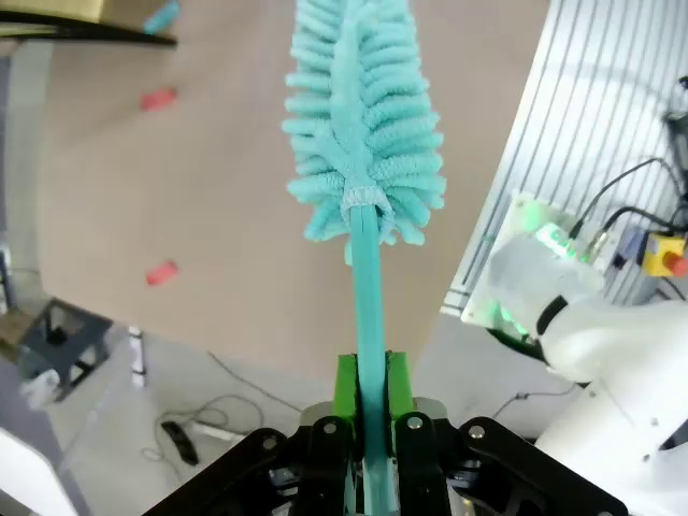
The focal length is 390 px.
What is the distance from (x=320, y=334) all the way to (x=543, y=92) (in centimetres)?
48.8

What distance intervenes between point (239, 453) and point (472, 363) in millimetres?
1666

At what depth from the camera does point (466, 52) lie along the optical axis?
36.7 cm

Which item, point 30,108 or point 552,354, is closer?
point 552,354

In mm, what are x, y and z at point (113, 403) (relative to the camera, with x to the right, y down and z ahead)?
(-1294, 769, 1790)

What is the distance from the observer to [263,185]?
0.432m

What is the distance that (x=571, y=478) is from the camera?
7.2 centimetres

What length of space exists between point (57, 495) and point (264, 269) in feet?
3.820

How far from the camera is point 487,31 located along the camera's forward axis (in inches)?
14.00

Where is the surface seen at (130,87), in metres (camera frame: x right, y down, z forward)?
(-0.259, -0.212, 0.383)

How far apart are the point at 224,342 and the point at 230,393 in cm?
133.8

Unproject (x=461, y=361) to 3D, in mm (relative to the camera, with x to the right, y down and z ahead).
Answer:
(493, 420, 1603)

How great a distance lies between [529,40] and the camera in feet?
1.165

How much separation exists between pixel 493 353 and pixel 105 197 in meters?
1.564

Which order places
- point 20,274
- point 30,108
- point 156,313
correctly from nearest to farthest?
point 156,313 < point 30,108 < point 20,274

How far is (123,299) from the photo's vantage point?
1.635ft

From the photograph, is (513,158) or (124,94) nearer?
(124,94)

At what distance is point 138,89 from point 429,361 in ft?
4.896

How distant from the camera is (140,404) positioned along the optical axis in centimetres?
177.8

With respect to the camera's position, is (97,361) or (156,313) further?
(97,361)

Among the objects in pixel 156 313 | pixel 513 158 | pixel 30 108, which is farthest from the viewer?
pixel 30 108

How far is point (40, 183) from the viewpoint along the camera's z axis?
0.427 m

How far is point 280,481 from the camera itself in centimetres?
9.4
